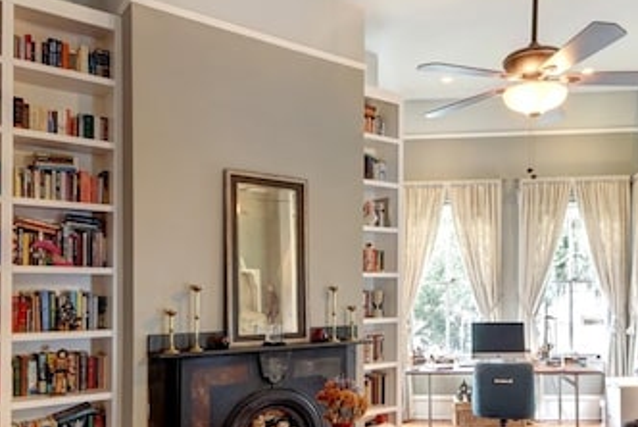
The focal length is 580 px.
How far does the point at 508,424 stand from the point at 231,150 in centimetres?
391

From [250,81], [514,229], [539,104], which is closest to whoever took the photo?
[539,104]

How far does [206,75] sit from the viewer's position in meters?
3.87

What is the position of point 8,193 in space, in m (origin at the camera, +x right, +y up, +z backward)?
(-1.65, 0.08, -3.39)

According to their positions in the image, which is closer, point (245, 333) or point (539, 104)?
point (539, 104)

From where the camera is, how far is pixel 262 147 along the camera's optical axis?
404 cm

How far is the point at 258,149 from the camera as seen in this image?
4016 mm

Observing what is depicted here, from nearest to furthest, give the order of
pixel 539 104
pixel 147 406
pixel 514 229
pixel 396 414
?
pixel 539 104, pixel 147 406, pixel 396 414, pixel 514 229

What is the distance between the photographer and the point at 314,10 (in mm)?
4401

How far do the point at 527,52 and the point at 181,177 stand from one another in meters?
2.09

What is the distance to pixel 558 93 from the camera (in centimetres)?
287

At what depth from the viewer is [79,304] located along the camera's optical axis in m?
3.60

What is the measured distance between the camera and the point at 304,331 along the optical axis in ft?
13.0

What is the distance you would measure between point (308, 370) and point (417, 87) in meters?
3.56

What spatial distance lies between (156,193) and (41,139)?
656 millimetres

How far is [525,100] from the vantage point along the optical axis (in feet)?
9.53

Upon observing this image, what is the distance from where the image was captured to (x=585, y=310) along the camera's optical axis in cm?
610

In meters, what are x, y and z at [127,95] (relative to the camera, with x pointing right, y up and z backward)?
(-1.09, 0.66, -3.67)

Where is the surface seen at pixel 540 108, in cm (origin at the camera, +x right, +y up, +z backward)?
(113, 52, -294)

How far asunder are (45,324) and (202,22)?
2.03m

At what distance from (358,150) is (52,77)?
2.00 m

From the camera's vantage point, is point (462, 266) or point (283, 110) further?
point (462, 266)

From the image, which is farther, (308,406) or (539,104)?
(308,406)
